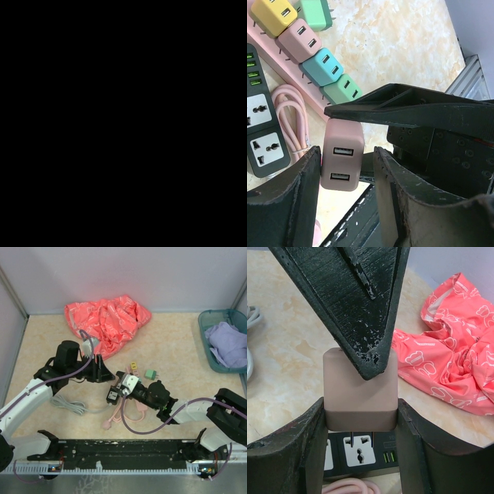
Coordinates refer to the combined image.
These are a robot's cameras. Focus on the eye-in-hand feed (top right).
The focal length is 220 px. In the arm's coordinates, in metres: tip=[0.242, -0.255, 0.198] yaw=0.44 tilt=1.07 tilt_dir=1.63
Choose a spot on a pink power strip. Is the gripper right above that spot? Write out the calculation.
Pink power strip: at (275, 60)
Where the gripper would land: (347, 152)
Gap right in the picture ≈ -0.004 m
Gap up in the picture ≈ 0.108 m
Picture right, in the arm's axes = (cos(yaw), sin(yaw)) = (cos(0.44), sin(0.44)) = (0.905, 0.426)
Picture up, in the arm's axes = (-sin(yaw), cos(yaw)) = (-0.426, 0.905)
Move = gap right · picture right + gap up · picture up = -0.004 · (0.905, 0.426) + 0.108 · (-0.426, 0.905) = (-0.050, 0.096) m
Target = tip + move = (0.242, -0.255) + (-0.050, 0.096) = (0.192, -0.159) m
Distance to move = √((-0.050)² + 0.096²) = 0.108 m
Lined up (within 0.02 m)? 0.108 ≥ 0.02, so no
